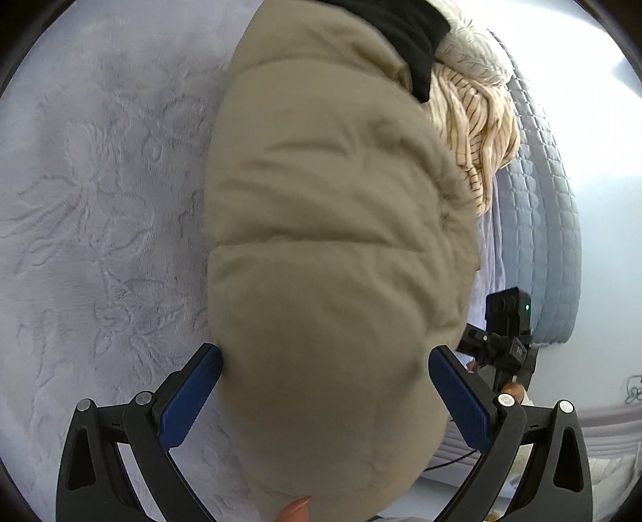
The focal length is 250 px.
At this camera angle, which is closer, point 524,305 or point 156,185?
point 156,185

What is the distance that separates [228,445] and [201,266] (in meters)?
0.12

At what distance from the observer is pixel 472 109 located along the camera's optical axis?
1.316 feet

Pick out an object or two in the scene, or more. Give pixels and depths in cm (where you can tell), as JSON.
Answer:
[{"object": "lilac plush blanket", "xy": [100, 200]}, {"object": "striped knit", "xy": [474, 132], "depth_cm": 43.4}, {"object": "beige padded jacket", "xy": [333, 249]}]

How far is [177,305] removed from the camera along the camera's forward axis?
0.12m

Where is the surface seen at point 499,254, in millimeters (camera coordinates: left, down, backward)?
(-554, -58, -631)

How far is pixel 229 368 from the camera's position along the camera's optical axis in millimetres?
106

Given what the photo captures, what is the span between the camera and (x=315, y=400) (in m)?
0.10

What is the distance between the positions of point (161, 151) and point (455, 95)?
1.929 ft

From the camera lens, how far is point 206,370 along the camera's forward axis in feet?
0.30

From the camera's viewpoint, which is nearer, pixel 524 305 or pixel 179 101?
pixel 179 101

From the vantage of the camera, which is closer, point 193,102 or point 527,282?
point 193,102

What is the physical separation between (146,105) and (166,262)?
101mm

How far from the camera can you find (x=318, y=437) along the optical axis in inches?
3.99

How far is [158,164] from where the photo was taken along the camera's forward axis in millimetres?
109

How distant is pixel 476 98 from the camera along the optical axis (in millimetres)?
383

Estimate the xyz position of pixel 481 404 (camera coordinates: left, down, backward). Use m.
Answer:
(-0.052, 0.043, -0.060)

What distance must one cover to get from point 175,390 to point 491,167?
72.1cm
